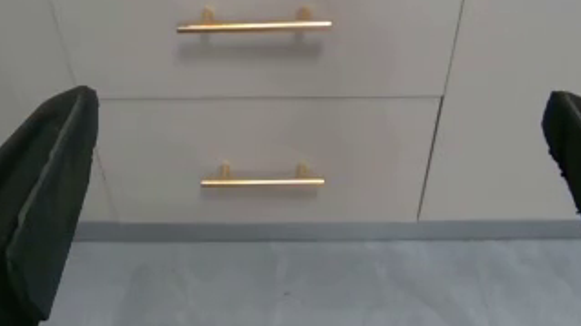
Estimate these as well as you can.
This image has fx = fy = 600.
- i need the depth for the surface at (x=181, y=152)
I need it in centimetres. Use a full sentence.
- The depth of the surface at (x=181, y=152) is 73.4 centimetres.
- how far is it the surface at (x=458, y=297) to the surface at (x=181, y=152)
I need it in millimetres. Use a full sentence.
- The Euclidean distance from the surface at (x=458, y=297) to the surface at (x=181, y=152) measures 434 millimetres.
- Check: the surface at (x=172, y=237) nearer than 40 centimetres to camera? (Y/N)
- N
